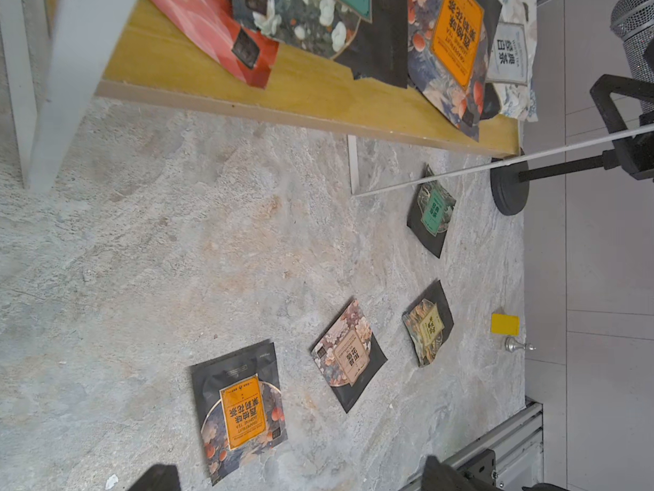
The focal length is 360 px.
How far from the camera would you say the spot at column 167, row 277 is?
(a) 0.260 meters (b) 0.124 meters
(a) 0.260 meters
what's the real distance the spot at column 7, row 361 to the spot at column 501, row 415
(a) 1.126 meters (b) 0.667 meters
(b) 0.667 meters
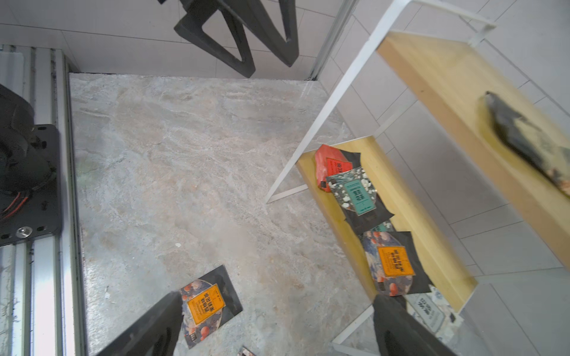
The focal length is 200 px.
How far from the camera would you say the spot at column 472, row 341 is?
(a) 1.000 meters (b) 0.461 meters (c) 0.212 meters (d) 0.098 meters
(b) 0.461 meters
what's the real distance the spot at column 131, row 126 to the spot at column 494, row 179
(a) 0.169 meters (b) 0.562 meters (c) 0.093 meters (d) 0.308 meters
(b) 0.562 meters
